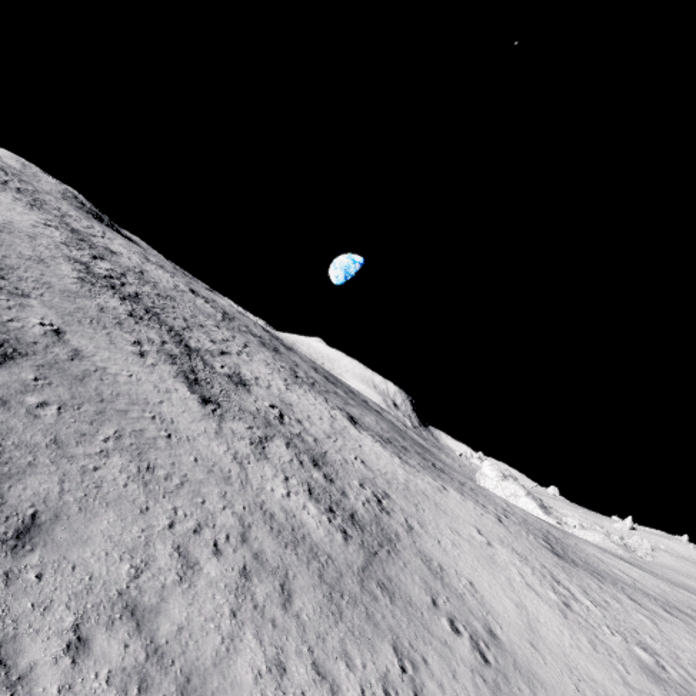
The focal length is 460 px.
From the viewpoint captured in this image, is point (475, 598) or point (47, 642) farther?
point (475, 598)

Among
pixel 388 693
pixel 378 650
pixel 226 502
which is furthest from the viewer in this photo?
pixel 226 502

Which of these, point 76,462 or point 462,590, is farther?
point 462,590

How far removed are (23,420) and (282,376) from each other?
28.6 m

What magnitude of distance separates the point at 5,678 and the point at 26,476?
4636 mm

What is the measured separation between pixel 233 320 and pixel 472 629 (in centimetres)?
5193

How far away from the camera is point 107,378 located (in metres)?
17.1

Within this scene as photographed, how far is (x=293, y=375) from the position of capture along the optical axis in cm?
4671

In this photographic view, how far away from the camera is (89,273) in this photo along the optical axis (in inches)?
1212

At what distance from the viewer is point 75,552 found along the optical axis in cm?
909

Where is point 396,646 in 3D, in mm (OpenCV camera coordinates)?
(1330, 7991, 11780)

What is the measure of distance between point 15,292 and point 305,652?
17.8 metres

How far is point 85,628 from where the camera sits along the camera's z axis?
777cm

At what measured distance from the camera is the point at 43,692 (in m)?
6.58

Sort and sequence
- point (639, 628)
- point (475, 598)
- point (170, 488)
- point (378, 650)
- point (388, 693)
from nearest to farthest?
point (388, 693) < point (378, 650) < point (170, 488) < point (475, 598) < point (639, 628)

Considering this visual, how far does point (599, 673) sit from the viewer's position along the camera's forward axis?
1626 centimetres

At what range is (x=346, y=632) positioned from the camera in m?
11.3

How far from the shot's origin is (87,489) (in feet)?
35.9

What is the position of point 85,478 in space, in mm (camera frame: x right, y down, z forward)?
(-6166, 3131, 11269)

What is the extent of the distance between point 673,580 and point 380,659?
2246 inches

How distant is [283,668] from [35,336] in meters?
13.9

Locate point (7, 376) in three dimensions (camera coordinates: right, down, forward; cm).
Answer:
(-926, 85, 1337)

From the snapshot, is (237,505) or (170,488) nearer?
(170,488)
